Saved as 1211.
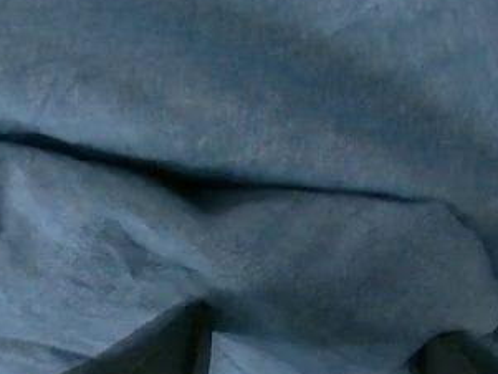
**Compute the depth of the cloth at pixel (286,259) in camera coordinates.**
5.3 inches.

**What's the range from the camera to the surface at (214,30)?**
5.7 inches.

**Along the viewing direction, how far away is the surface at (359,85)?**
5.3 inches.

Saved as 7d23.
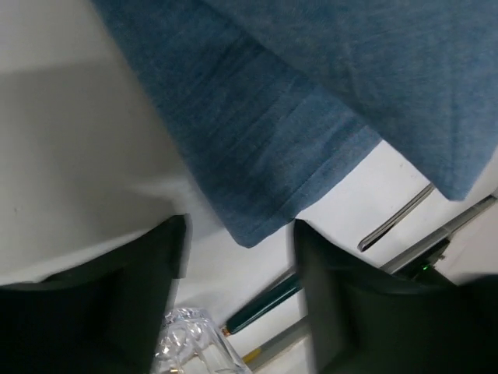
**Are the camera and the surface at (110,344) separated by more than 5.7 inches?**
No.

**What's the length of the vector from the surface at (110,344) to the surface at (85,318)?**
0.6 inches.

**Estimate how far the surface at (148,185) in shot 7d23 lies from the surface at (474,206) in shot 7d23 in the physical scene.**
25.1 inches.

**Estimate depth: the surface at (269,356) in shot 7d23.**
14.5 inches.

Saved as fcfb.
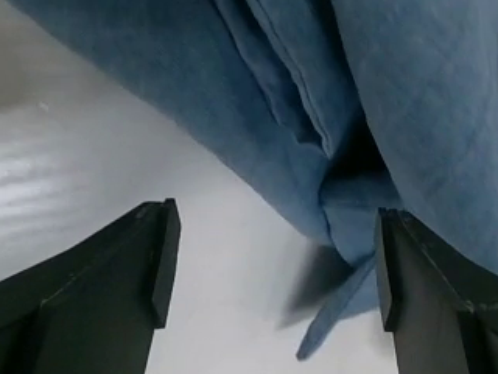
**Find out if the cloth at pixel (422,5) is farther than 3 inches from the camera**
Yes.

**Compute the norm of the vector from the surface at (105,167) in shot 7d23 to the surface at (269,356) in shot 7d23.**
13.4 inches.

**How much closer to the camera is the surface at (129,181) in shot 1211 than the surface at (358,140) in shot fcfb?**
2.9 inches.

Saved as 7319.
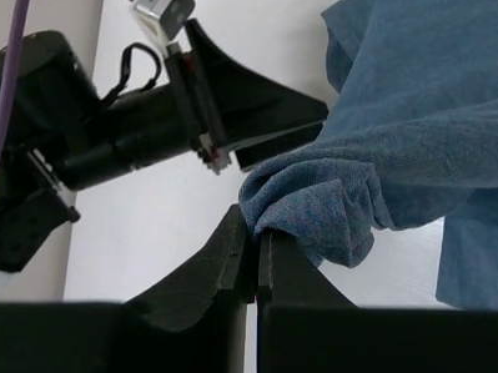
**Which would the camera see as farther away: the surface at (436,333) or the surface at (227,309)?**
The surface at (227,309).

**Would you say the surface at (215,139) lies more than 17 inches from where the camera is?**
No.

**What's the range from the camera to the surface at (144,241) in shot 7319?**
27.7 inches.

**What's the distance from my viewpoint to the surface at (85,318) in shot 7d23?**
2.5 inches.

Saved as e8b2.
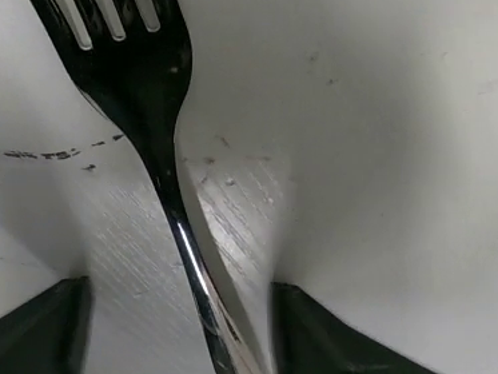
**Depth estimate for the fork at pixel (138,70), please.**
4.2 inches.

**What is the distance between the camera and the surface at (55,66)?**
4.2 inches.

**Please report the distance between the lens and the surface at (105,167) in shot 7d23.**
4.4 inches.

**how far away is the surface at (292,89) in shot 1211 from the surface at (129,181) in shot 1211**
1.6 inches.

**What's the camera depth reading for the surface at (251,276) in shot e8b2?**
5.7 inches.

